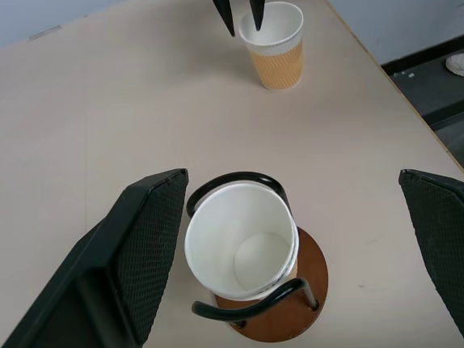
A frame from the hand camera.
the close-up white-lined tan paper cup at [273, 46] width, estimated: 6.0 cm
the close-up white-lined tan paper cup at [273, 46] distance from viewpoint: 32.9 cm
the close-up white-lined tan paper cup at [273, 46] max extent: 9.6 cm
